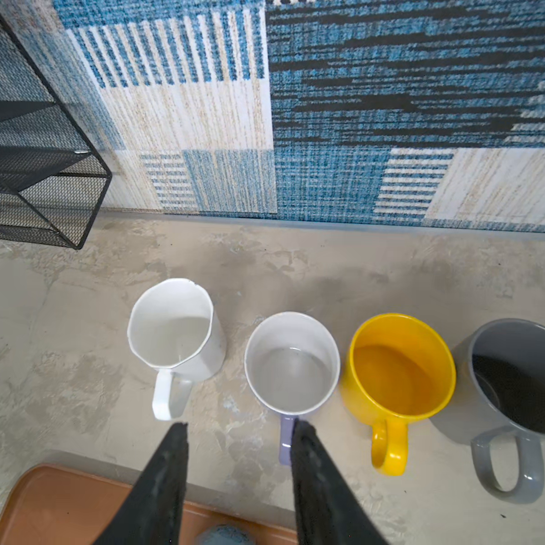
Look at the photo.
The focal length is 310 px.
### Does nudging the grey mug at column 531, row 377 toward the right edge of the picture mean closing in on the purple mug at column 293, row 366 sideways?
no

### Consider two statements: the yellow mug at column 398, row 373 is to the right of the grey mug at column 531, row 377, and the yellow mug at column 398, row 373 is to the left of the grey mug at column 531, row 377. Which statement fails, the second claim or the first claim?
the first claim

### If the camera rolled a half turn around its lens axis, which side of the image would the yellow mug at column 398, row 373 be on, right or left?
left

